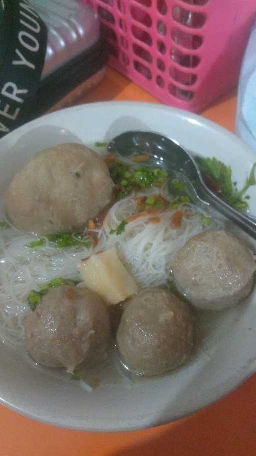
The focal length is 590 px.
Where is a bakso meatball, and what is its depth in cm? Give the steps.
Location: (59, 190)
Edge pixels: (8, 214), (107, 167)
Span in the image = √((107 − 8)² + (214 − 167)²) = 110 px
Real span ≈ 6.0 cm
Distance = focal length × real span ÷ span in the image = 590 × 6.0 ÷ 110 = 32.2 cm
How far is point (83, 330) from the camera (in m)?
0.286
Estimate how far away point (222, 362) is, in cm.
28.1
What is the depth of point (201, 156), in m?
0.346
